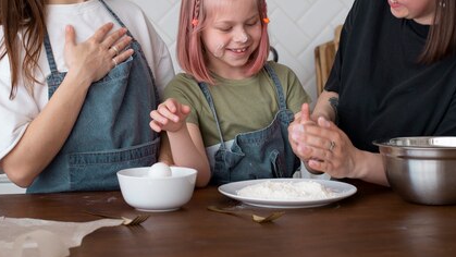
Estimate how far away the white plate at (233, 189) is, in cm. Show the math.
Opposite edges: (219, 192), (356, 192)
True size ≈ 23.6 cm
Apparent size = 356 − 219 = 137 px
Focal length ≈ 840 px
Depth = focal length × true size ÷ apparent size = 840 × 23.6 ÷ 137 = 144.7 cm
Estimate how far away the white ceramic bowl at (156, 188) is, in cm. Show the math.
Opposite edges: (119, 188), (194, 187)
True size ≈ 12.5 cm
Apparent size = √((194 − 119)² + (188 − 187)²) = 75 px
Depth = focal length × true size ÷ apparent size = 840 × 12.5 ÷ 75 = 140.0 cm
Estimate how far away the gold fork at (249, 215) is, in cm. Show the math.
Opposite edges: (207, 208), (280, 215)
True size ≈ 11.8 cm
Apparent size = √((280 − 207)² + (215 − 208)²) = 73 px
Depth = focal length × true size ÷ apparent size = 840 × 11.8 ÷ 73 = 135.8 cm
